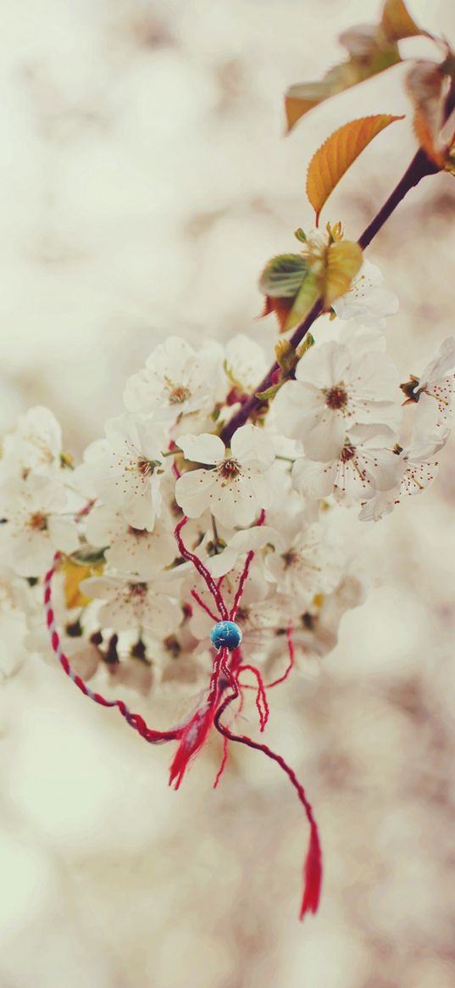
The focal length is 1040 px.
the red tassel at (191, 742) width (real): 0.7 centimeters
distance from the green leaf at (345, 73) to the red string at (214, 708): 16.5 centimeters
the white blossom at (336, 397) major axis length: 3.5 centimeters
